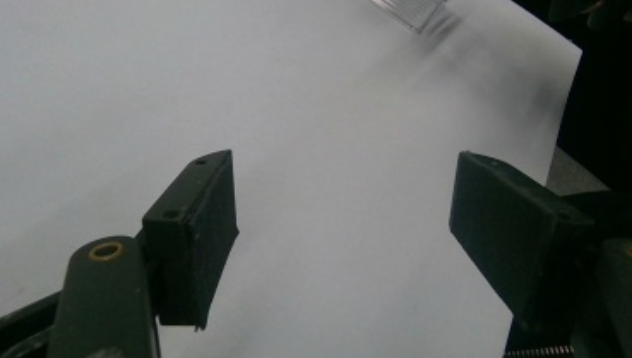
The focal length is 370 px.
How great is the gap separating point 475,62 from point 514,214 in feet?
1.066

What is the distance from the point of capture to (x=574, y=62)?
452 millimetres

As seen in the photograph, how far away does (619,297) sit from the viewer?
62 millimetres

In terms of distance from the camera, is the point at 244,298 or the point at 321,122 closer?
the point at 244,298

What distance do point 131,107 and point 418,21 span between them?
0.943ft

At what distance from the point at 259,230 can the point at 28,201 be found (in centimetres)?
10.0

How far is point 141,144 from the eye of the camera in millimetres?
186

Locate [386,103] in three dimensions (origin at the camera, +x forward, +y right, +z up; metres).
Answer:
(0.278, 0.052, 0.056)

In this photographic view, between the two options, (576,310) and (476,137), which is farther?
(476,137)

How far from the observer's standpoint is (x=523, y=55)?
1.353 ft

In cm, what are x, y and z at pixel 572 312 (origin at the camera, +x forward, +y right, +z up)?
(7.8, 5.3, -2.7)

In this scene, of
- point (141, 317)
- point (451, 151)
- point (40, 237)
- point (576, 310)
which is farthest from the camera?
point (451, 151)

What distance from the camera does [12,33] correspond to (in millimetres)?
193

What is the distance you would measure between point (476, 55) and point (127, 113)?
0.330 metres

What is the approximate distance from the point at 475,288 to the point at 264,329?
12.6 centimetres

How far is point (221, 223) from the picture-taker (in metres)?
0.093

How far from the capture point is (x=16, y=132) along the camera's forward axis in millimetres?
166

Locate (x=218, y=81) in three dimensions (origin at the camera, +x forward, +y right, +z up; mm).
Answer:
(229, -61, 61)

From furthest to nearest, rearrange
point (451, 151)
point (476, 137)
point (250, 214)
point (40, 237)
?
point (476, 137) > point (451, 151) > point (250, 214) > point (40, 237)

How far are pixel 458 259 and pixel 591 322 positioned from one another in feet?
0.511

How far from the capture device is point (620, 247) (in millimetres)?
69

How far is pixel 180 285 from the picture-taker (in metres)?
0.074

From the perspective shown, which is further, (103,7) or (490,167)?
(103,7)
